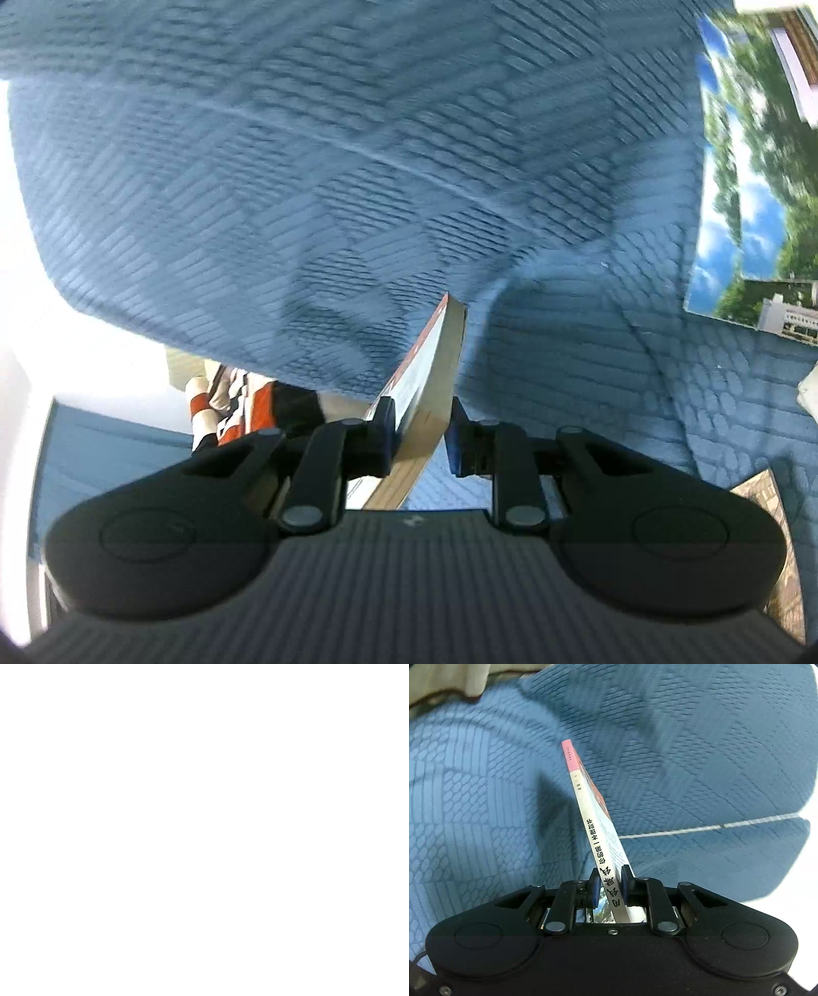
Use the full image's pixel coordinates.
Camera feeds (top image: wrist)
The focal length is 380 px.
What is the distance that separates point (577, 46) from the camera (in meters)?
0.151

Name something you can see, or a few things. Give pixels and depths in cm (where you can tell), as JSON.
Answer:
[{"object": "picture book", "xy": [743, 179]}, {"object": "blue cover", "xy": [307, 179], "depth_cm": 24.7}]

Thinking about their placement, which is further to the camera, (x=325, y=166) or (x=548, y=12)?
(x=325, y=166)

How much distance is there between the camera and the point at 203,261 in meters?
0.314

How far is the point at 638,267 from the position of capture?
0.201m

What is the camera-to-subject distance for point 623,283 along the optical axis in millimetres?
212

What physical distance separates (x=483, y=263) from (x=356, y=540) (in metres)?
0.295

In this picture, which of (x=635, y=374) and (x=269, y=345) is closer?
(x=635, y=374)

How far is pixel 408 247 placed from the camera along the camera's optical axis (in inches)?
12.30

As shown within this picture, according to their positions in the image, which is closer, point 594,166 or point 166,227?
point 594,166

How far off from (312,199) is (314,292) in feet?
0.388

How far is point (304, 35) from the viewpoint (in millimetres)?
141

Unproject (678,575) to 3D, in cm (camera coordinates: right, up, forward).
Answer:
(3.8, -3.7, 3.6)

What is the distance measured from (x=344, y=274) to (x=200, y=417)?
135.9 centimetres

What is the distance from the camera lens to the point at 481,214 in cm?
27.1

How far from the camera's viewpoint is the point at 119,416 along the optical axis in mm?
2599

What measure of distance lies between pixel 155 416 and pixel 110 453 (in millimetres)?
655

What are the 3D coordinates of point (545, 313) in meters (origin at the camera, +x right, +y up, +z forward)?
(0.098, 0.006, 0.272)
